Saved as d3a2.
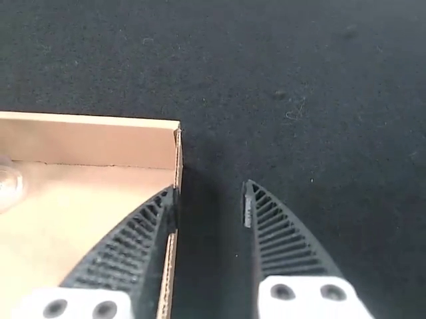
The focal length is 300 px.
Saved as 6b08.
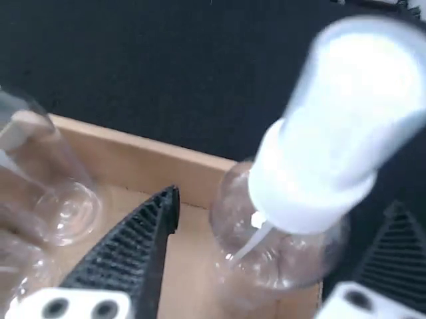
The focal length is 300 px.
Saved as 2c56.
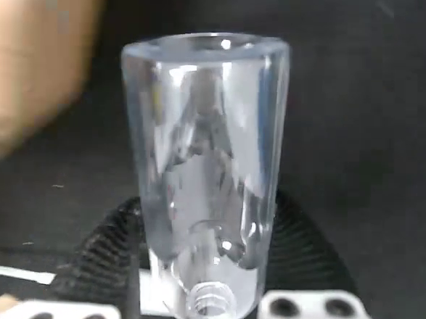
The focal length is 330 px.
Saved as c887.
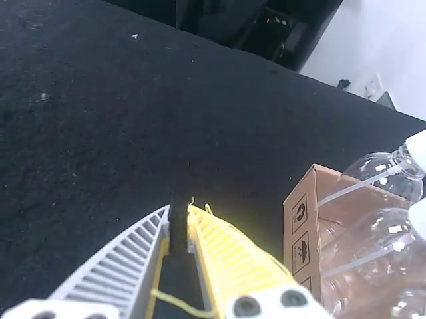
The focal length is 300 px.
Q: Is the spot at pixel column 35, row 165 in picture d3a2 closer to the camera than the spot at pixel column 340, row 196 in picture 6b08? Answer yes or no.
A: No.
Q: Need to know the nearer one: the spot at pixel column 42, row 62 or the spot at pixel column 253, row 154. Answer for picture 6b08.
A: The spot at pixel column 253, row 154.
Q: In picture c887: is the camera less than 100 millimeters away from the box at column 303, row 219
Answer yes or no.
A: No.
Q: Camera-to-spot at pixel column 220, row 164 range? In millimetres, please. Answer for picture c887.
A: About 282 millimeters.
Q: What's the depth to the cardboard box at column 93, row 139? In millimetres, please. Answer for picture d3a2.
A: About 198 millimeters.
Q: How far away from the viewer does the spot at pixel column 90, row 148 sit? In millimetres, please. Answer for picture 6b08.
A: About 168 millimeters.
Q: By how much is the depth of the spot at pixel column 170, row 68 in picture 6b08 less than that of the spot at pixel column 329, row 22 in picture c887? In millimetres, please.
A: 1540 millimeters.
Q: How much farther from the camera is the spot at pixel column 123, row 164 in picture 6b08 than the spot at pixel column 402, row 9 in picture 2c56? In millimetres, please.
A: 72 millimeters.
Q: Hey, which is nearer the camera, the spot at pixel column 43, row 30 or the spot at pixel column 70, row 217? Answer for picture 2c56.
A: The spot at pixel column 43, row 30.
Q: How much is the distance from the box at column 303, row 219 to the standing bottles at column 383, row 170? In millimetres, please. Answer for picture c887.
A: About 65 millimeters.
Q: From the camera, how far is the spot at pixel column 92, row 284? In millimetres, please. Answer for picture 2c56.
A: About 87 millimeters.
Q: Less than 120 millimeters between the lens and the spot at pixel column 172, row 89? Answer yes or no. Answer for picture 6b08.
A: No.
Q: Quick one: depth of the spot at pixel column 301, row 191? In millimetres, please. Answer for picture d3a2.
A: About 216 millimeters.
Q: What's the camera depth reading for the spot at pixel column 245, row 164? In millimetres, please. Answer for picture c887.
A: About 290 millimeters.
